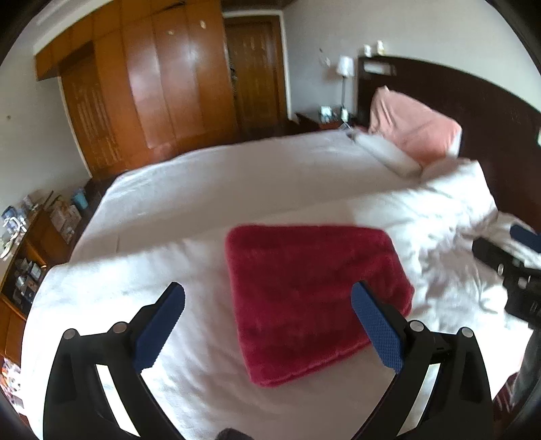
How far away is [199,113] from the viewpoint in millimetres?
2101

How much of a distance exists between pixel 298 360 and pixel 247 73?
11.174 feet

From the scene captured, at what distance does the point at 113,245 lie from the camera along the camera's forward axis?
65.0 centimetres

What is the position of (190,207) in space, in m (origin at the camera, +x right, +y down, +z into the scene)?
(-0.319, -0.064, 0.817)

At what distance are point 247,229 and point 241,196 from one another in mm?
484

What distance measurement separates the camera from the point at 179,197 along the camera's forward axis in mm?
883

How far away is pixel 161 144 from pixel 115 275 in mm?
2347

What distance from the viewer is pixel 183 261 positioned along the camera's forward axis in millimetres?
422

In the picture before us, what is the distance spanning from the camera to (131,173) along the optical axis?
46.82 inches

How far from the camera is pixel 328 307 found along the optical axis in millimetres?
320

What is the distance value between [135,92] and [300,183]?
2275mm

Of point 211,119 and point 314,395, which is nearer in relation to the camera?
point 314,395

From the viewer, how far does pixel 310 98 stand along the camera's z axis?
224.3 cm

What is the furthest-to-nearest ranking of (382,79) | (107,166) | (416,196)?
1. (107,166)
2. (382,79)
3. (416,196)

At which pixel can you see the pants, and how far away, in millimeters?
(311,291), 337 millimeters

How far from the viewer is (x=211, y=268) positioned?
41.2 centimetres

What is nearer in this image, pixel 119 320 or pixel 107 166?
pixel 119 320

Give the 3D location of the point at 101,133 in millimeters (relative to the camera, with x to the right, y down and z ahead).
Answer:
(-2521, -1355, 2168)
